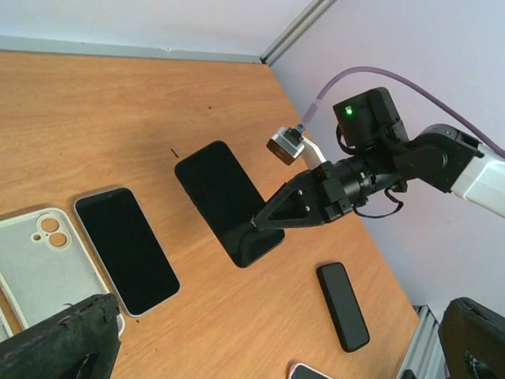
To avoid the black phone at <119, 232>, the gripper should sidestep right.
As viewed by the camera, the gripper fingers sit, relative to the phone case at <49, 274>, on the right.
